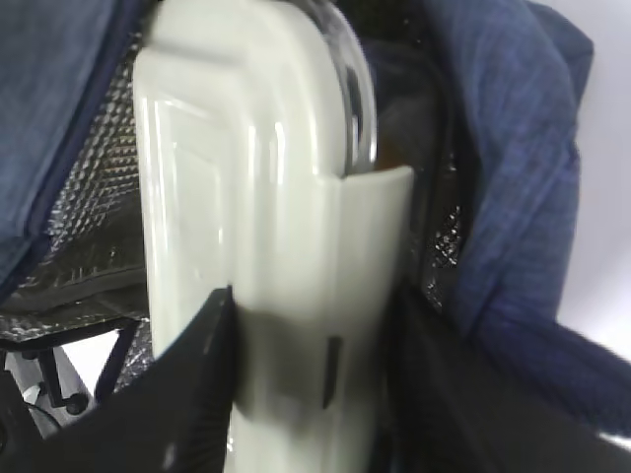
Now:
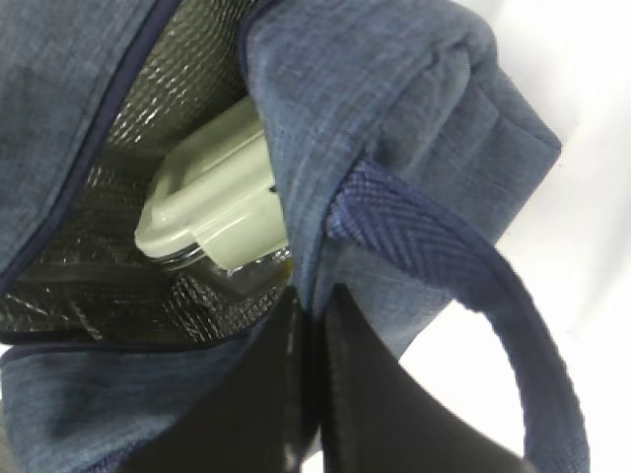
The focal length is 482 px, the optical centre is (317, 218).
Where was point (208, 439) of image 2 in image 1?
on the gripper
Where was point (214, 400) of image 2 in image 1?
on the gripper
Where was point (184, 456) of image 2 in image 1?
on the gripper
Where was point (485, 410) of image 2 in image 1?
out of view
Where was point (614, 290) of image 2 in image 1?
out of view
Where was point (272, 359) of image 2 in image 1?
on the gripper
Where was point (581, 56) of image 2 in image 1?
out of view
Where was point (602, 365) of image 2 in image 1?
out of view
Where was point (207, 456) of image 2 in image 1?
on the gripper
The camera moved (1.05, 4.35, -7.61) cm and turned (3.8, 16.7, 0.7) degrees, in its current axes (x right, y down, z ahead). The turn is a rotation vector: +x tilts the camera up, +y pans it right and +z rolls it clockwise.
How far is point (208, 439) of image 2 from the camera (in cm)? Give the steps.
In image 1: it moves with the camera, so can't triangulate
Depth by eye ≈ 6.2 cm
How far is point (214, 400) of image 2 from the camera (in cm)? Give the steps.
In image 1: it moves with the camera, so can't triangulate
Depth by eye ≈ 7.2 cm
